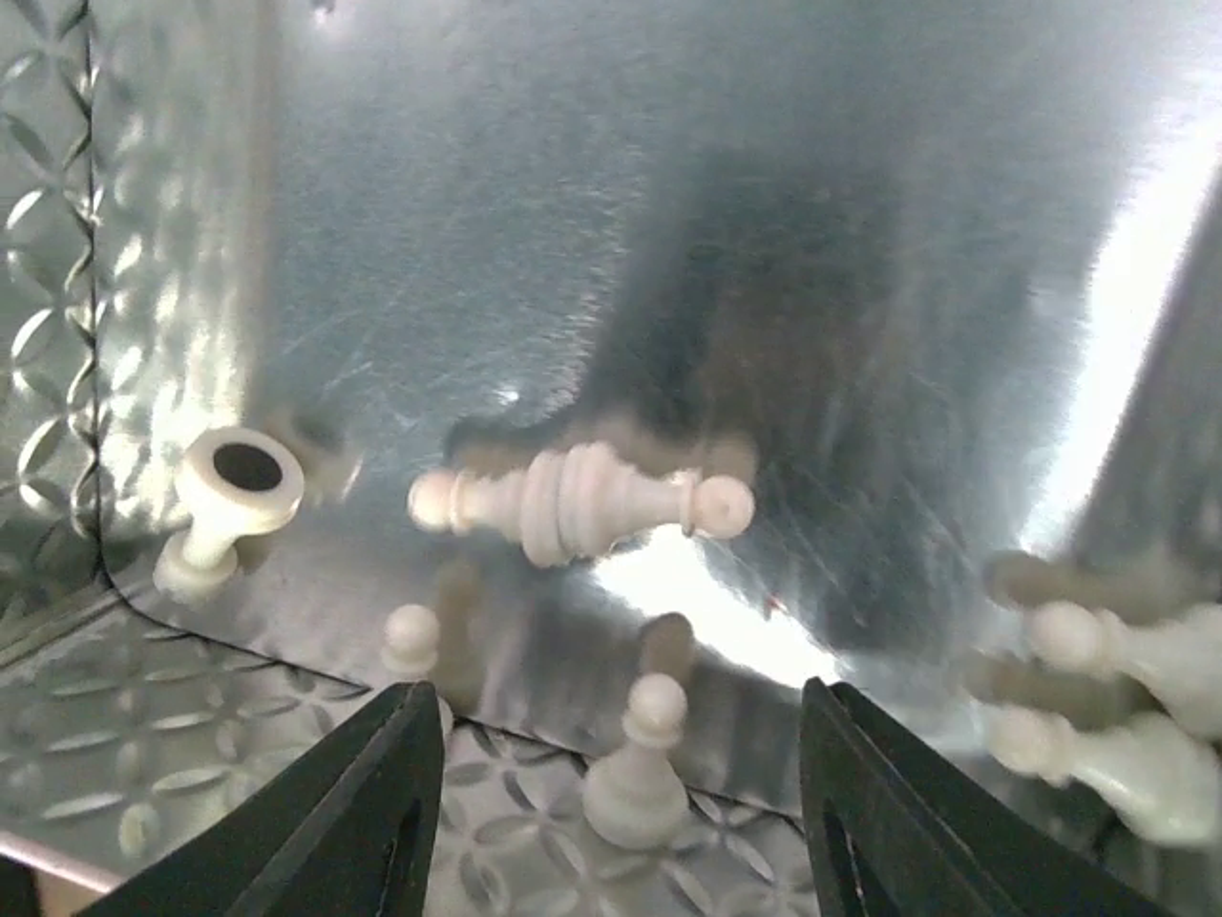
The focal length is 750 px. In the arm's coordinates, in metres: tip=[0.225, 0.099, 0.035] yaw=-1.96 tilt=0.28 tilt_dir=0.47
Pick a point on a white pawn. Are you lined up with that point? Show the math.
White pawn: pixel (634, 797)
Where the gripper would land: (653, 634)
Error right in the image ≈ -0.002 m
Error up in the image ≈ -0.031 m
Image right, in the arm's axes = (cos(yaw), sin(yaw)) = (cos(-1.96), sin(-1.96)) = (-0.379, -0.925)
Image up, in the arm's axes = (-sin(yaw), cos(yaw)) = (0.925, -0.379)
Move = error right · image right + error up · image up = -0.002 · (-0.379, -0.925) + (-0.031) · (0.925, -0.379) = (-0.028, 0.014) m
Goal = tip + move = (0.225, 0.099) + (-0.028, 0.014) = (0.197, 0.113) m
Distance to move = √((-0.028)² + 0.014²) = 0.031 m
Lined up (within 0.02 m)? 0.031 ≥ 0.02, so no
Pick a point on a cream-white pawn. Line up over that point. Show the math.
Cream-white pawn: pixel (1152, 772)
Where the gripper would land: (653, 634)
Error right in the image ≈ 0.074 m
Error up in the image ≈ -0.014 m
Image right, in the arm's axes = (cos(yaw), sin(yaw)) = (cos(-1.96), sin(-1.96)) = (-0.379, -0.925)
Image up, in the arm's axes = (-sin(yaw), cos(yaw)) = (0.925, -0.379)
Move = error right · image right + error up · image up = 0.074 · (-0.379, -0.925) + (-0.014) · (0.925, -0.379) = (-0.041, -0.063) m
Goal = tip + move = (0.225, 0.099) + (-0.041, -0.063) = (0.184, 0.036) m
Distance to move = √((-0.041)² + (-0.063)²) = 0.075 m
Lined up before the move (within 0.02 m)? 0.075 ≥ 0.02, so no
